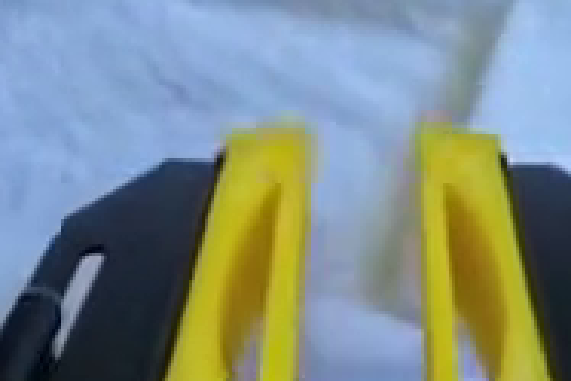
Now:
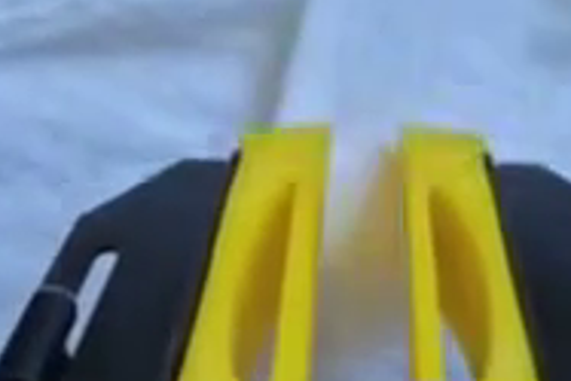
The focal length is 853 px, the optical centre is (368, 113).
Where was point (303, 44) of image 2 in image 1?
[503, 46]
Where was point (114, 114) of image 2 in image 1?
[326, 73]
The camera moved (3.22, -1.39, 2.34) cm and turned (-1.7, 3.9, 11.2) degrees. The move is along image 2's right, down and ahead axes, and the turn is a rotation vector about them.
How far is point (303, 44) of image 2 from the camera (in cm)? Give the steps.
In image 1: (503, 46)
Lens distortion: small
Corrected for the turn = (503, 46) rotated by (1.7, -3.9, -11.2) degrees = (427, 2)
Parallax in x = 427 - 303 = 124 px
Pixels from centre = 427 - 368 = 59 px
Depth = (focal length · move right - pixels from centre · move ahead) / parallax = (853 · 3.22 - 59 · 2.34) / 124 = (2746.66 - 138.06) / 124 = 2608.6 / 124 = 21.0 cm
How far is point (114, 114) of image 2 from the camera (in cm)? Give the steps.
In image 1: (326, 73)
Lens distortion: too large to triangulate
Depth by eye ≈ 19.8 cm
